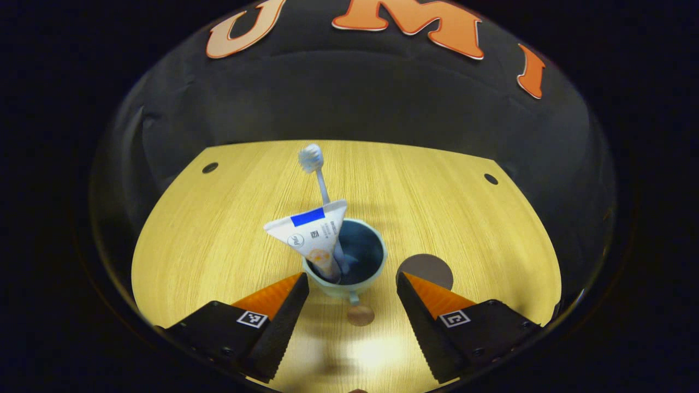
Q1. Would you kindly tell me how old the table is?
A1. I'm sorry, but the table's age can't be determined from this photo.

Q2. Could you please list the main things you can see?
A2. A cup, a tube, a brush, a dark disc, a wooden tabletop, gripper fingers and large orange letters.

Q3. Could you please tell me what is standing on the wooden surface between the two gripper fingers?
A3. It is a pale cup with some items standing in it.

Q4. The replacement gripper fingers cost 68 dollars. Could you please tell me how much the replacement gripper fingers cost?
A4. The replacement gripper fingers cost 68 dollars.

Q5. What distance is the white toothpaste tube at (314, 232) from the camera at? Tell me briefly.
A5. It's roughly 11.2 cm from the lens.

